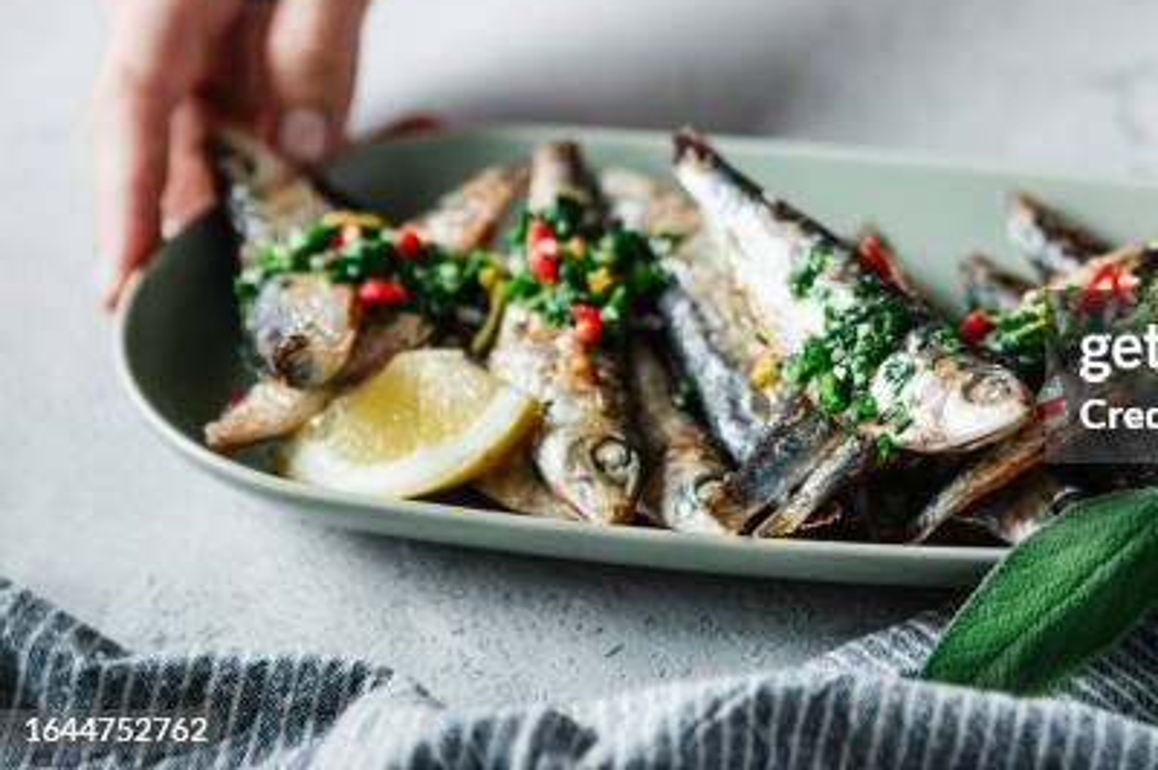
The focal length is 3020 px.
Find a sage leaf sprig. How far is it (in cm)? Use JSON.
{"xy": [1130, 568], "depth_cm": 67.6}
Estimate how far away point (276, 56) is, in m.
0.83
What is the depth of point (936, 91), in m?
0.91
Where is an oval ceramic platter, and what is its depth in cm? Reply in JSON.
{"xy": [823, 183], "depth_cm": 81.8}
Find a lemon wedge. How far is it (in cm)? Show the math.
Position in the image: (412, 429)
Opposite edges: (282, 461), (534, 400)
Size in pixels = √((534 - 282)² + (461 - 400)²) = 259 px
Real size ≈ 6.2 cm
Distance from the camera = focal length · real size / size in pixels = 3020 · 6.2 / 259 = 72.3 cm
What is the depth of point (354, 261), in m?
0.75
